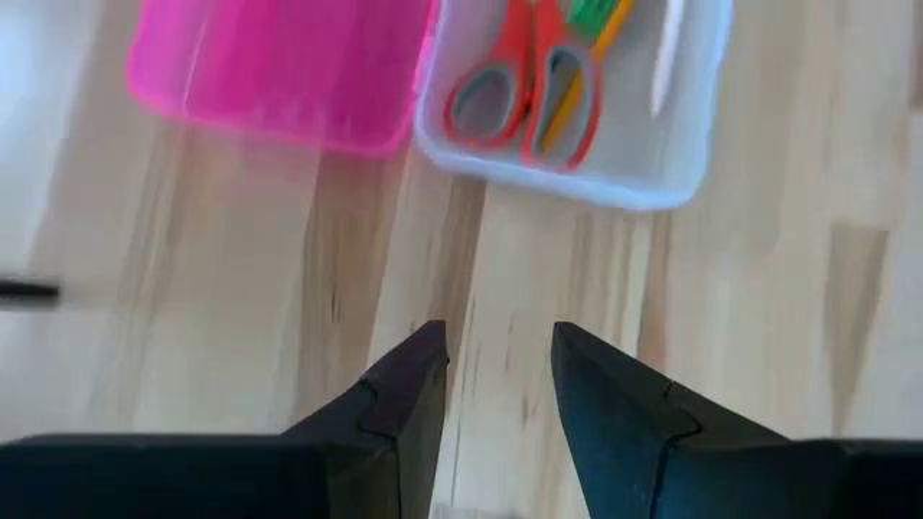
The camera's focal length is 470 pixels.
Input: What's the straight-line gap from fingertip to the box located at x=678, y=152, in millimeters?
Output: 168 mm
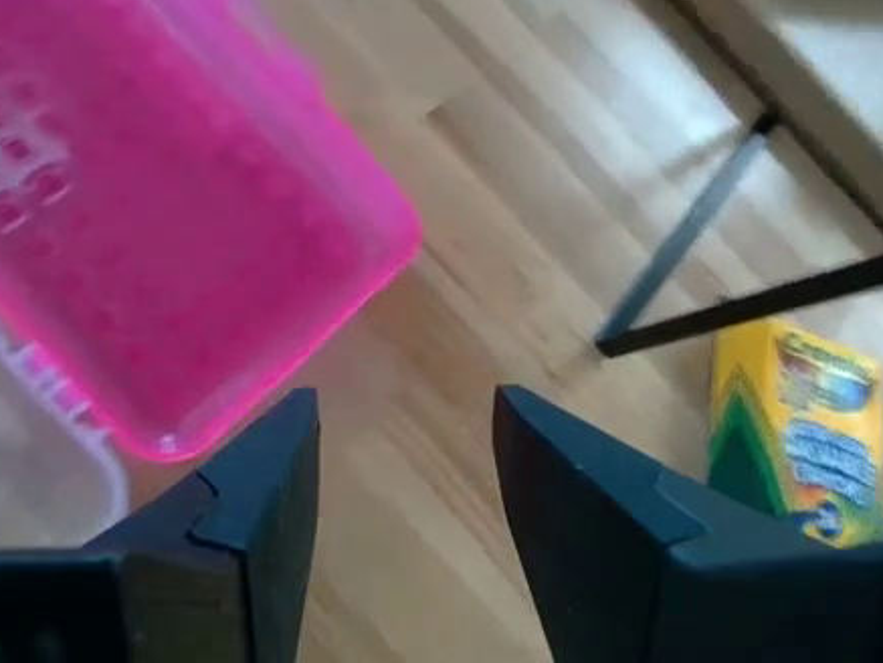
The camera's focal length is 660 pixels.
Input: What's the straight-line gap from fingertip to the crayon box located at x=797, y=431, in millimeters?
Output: 258 mm
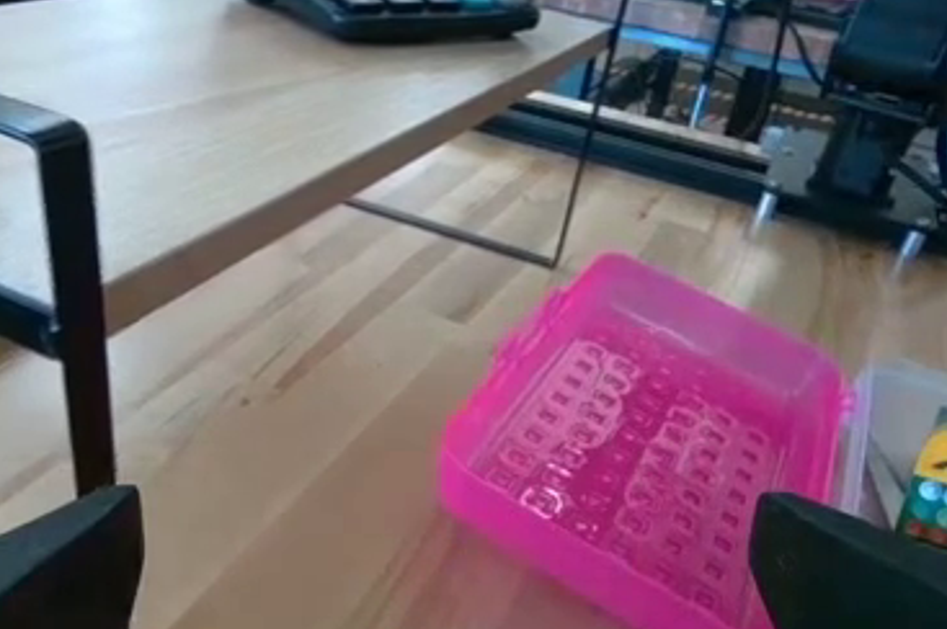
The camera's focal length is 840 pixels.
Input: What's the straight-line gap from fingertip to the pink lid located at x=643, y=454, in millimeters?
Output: 255 mm
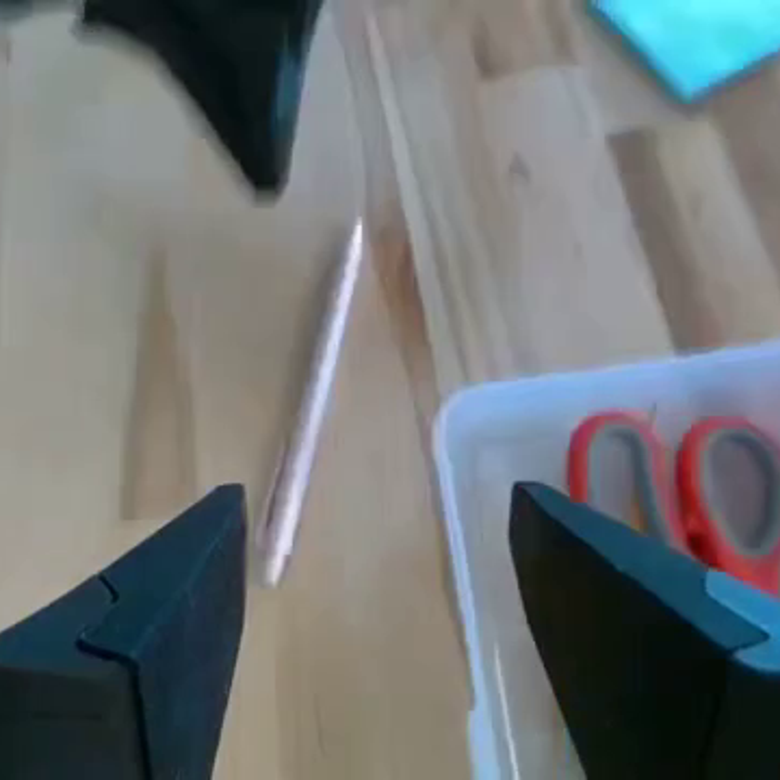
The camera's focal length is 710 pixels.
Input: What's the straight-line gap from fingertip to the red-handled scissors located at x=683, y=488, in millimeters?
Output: 158 mm
